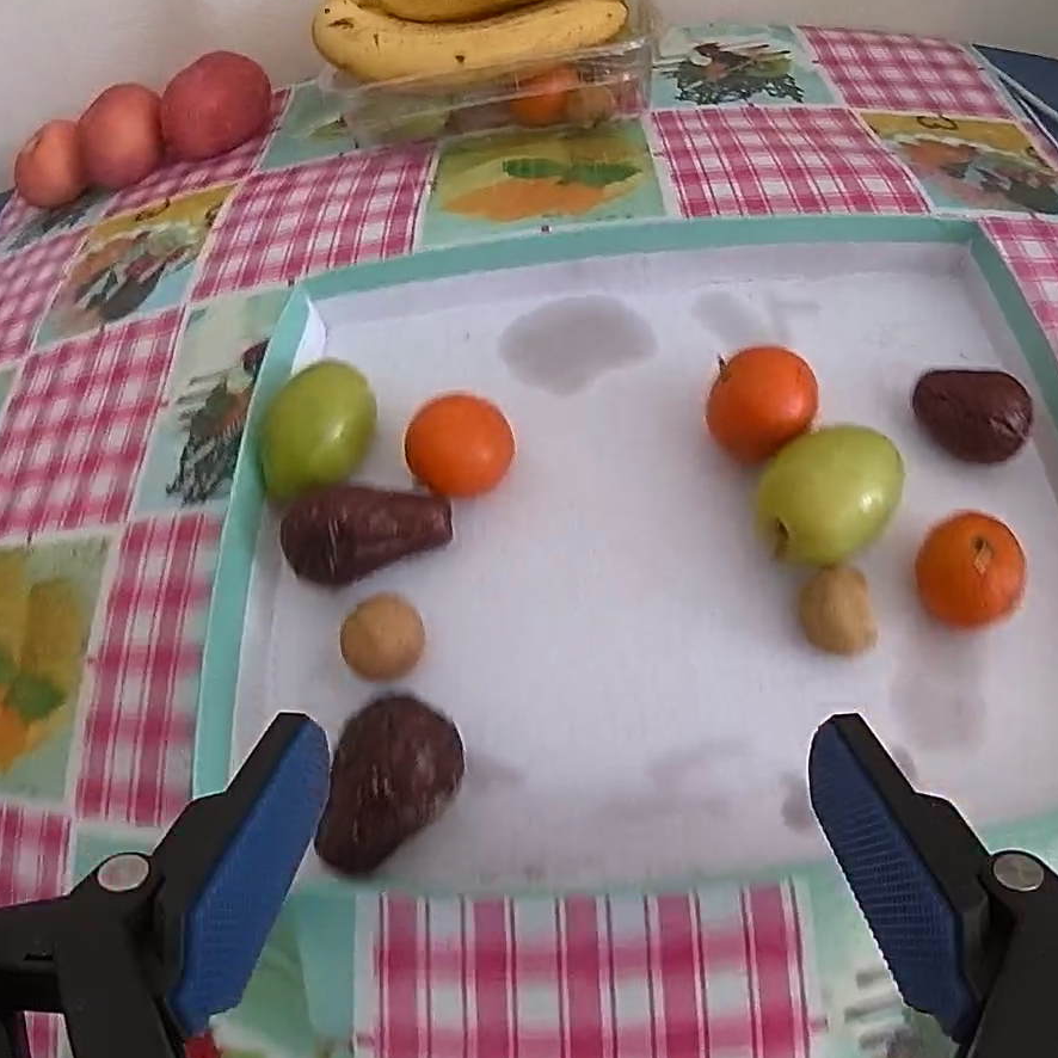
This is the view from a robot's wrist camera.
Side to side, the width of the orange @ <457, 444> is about 36 mm.
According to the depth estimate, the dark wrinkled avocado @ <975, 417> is 215 mm from the camera.
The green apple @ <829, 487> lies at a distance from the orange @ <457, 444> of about 115 mm.
